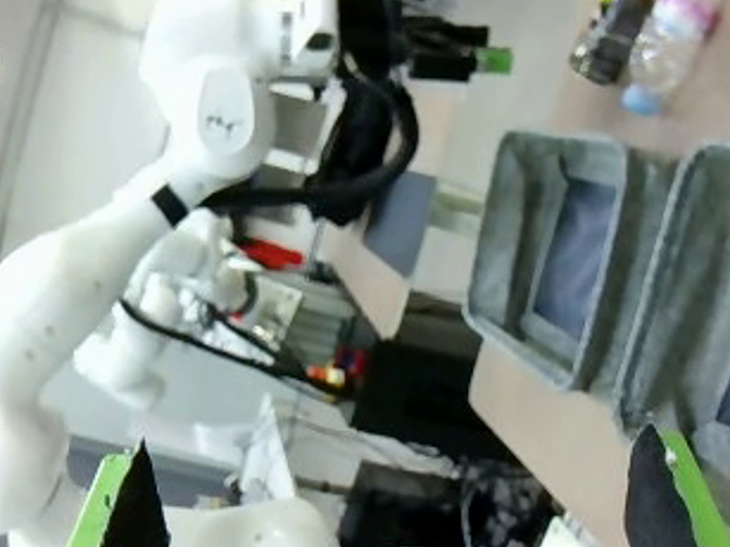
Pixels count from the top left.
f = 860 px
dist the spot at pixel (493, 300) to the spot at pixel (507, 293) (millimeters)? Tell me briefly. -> Straight line: 18 mm.
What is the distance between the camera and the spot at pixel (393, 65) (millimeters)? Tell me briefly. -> Close to 790 mm.
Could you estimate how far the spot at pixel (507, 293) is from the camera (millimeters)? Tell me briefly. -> 967 mm, roughly.
